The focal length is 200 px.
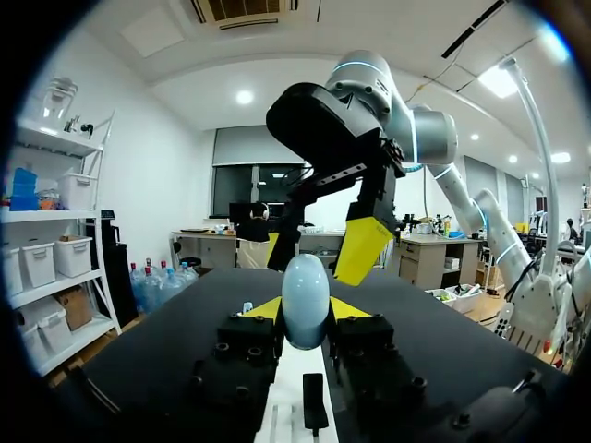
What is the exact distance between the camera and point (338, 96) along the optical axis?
187 millimetres

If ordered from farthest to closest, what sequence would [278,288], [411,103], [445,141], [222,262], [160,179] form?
1. [222,262]
2. [160,179]
3. [411,103]
4. [278,288]
5. [445,141]

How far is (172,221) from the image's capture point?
2291mm

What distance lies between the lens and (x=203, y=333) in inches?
10.70

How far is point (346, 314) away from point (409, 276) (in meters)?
1.992

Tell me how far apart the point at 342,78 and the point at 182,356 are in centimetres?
43.2

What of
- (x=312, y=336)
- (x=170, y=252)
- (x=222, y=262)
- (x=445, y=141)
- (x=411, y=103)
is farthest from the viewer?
(x=222, y=262)

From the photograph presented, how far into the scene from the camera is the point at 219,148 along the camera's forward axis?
9.779 feet

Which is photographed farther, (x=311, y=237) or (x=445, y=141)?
(x=311, y=237)

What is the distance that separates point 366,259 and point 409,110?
27.0 cm

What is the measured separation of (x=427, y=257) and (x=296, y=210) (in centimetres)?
185.3

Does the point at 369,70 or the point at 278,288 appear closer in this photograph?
the point at 369,70

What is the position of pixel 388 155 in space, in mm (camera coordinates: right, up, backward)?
(57, 48, -118)

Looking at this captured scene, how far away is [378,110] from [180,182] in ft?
9.923

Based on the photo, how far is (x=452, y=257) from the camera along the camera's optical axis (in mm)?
1773

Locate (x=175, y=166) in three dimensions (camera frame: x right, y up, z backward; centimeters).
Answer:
(-186.7, 85.3, -228.4)

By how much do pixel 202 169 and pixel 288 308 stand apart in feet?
11.437

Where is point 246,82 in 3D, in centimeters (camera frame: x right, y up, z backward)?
(-66.2, 161.5, -169.2)

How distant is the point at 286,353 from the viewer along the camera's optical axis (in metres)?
0.239

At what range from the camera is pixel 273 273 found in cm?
67.8

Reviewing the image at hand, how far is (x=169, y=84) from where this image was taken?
1.372 m

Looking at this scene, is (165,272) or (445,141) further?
(165,272)

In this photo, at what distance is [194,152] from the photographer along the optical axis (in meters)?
2.744
